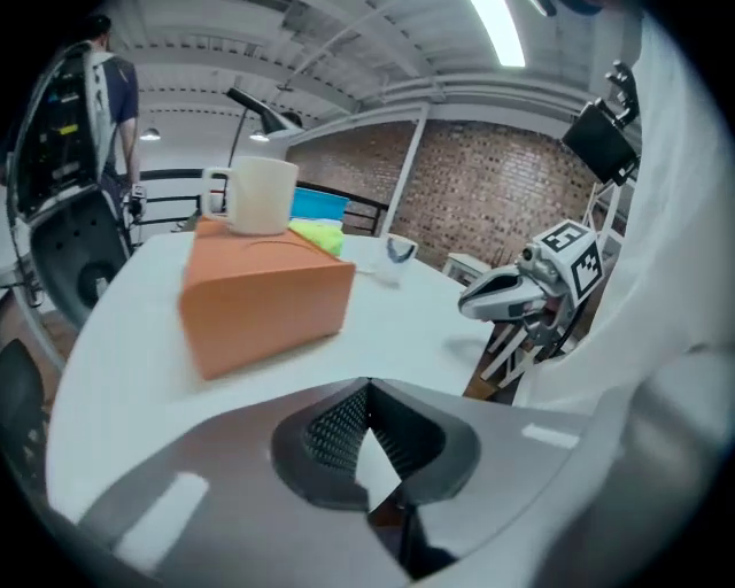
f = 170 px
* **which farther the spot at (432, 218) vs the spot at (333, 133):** The spot at (333, 133).
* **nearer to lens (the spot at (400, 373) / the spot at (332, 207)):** The spot at (400, 373).
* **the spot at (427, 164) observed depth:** 6.4 feet.
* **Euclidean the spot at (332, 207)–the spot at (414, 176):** 6.3 feet.
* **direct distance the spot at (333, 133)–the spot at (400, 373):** 16.1 feet.
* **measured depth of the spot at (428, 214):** 6.9 feet.
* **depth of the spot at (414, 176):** 7.0 feet.
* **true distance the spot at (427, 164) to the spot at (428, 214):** 2.3 feet.
